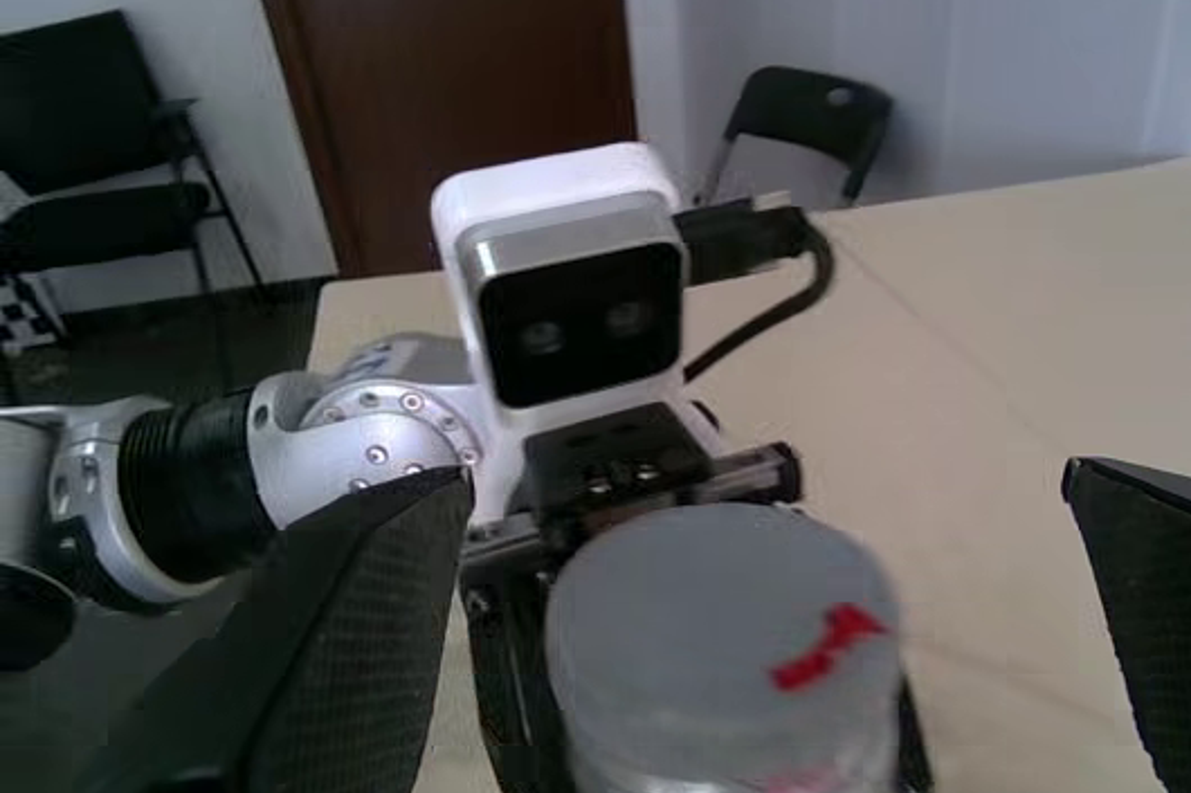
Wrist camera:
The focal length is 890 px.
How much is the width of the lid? Around 4.4 centimeters.
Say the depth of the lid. Around 10.8 centimeters.
